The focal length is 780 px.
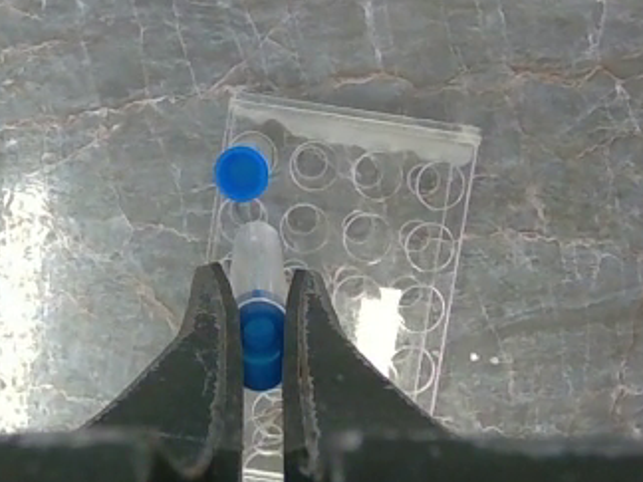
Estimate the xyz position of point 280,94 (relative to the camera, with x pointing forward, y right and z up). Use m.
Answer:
(0.259, -0.014, 0.050)

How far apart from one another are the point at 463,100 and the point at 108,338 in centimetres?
14.6

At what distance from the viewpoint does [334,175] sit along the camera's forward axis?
0.864 feet

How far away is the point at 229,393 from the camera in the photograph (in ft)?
0.297

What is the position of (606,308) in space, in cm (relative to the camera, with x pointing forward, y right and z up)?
(27.5, 9.8, -2.3)

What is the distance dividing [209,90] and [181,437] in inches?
7.73

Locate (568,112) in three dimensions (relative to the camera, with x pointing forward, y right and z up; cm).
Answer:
(26.6, 8.4, 4.4)

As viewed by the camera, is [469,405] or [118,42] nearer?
[118,42]

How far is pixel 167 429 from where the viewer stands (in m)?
0.078

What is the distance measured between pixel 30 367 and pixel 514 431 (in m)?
0.169

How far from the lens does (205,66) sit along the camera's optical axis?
0.839 ft

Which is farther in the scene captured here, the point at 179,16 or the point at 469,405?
the point at 469,405

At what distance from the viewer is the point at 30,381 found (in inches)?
10.45

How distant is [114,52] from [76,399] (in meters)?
0.119

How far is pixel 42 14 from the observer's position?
9.84 inches

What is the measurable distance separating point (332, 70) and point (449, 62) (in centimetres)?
4.0

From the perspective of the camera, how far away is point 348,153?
0.263 meters

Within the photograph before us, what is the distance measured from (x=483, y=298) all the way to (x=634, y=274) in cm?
5.3

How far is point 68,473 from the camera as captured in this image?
0.034 meters

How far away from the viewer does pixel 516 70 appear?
263mm
